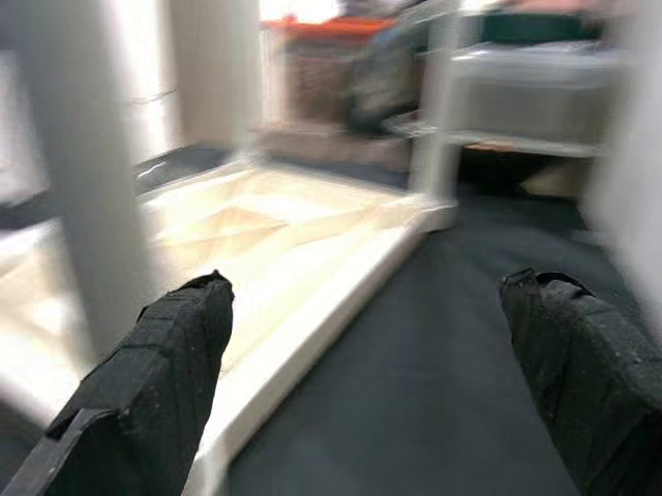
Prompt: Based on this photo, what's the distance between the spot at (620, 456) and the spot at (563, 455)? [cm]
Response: 1.6 centimetres

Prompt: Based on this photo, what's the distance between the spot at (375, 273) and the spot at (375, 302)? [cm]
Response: 3.5 centimetres

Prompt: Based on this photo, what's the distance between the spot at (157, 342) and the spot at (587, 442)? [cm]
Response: 7.5 centimetres

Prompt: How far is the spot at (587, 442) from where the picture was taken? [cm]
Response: 7.1 centimetres

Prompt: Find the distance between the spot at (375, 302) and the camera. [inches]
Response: 17.3 inches

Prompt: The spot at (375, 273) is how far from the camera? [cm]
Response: 45.9 centimetres

